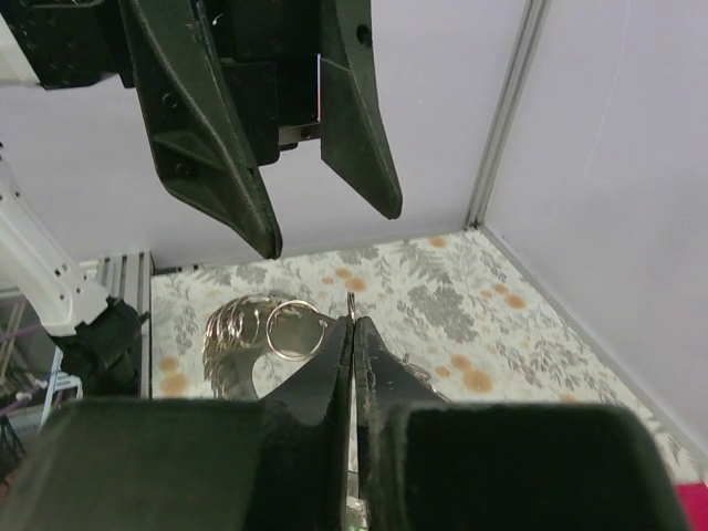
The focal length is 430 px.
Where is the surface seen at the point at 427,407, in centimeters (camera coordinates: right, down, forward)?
(0.5, 1.1, 3.4)

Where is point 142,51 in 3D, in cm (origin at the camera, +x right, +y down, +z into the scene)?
(-7.6, -7.8, 15.2)

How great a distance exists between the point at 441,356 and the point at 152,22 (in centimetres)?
63.7

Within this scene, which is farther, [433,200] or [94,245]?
[433,200]

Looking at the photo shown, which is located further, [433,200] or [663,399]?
[433,200]

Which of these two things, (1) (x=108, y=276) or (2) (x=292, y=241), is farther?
(2) (x=292, y=241)

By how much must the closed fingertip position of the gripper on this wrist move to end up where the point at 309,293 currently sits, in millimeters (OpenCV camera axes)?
(-88, 24, 640)

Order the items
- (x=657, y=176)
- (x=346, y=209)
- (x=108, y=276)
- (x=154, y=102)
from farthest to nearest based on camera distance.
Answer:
(x=346, y=209) > (x=108, y=276) > (x=657, y=176) > (x=154, y=102)

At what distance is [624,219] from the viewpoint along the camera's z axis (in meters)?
0.685

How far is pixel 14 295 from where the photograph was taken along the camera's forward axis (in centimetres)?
73.9

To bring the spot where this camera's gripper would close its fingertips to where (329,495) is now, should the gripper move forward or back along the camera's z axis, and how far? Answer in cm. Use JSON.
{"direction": "back", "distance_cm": 8.9}

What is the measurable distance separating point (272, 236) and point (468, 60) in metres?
0.791

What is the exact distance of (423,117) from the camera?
848mm

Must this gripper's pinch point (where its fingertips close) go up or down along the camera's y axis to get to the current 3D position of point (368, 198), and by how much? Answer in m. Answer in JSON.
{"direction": "up", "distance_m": 0.051}

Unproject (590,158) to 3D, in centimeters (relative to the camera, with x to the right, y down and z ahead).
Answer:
(39.3, -18.9, 72.7)

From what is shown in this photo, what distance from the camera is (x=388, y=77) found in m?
0.776

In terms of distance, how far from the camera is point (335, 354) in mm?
106

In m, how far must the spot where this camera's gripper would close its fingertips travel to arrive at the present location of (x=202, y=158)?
0.087

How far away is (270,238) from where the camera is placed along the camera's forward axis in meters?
0.151

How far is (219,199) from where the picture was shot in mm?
176

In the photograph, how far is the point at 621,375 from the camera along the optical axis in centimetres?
70.4

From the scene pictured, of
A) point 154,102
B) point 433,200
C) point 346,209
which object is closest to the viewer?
point 154,102

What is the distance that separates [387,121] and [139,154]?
1.461 ft

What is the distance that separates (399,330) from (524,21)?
23.79 inches

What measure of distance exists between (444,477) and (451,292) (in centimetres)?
81.3

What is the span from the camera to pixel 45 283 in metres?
0.457

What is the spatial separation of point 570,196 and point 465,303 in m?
0.271
